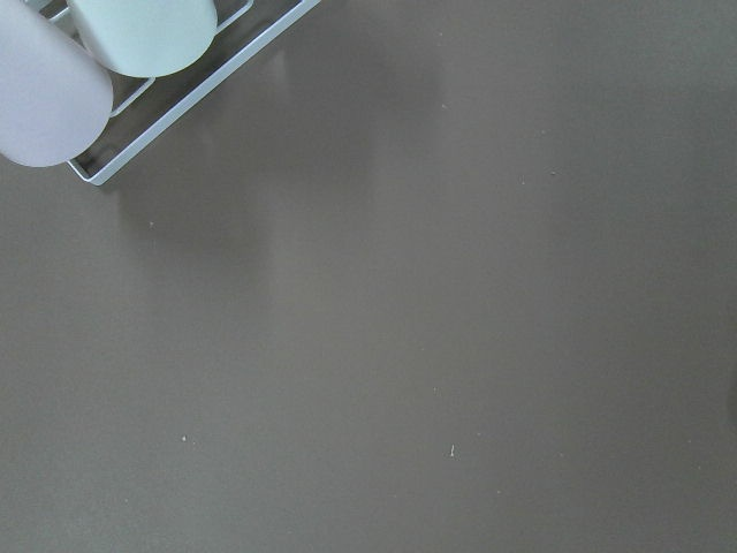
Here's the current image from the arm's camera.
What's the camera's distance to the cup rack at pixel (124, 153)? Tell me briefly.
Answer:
Its depth is about 36.7 centimetres.
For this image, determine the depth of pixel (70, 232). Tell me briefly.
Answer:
I'd estimate 37.2 centimetres.
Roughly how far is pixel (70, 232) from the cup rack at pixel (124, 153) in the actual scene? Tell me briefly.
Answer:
Looks like 6.7 centimetres.
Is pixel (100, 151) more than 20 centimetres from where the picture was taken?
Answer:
yes
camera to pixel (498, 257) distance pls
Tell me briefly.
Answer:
Approximately 37.2 centimetres.
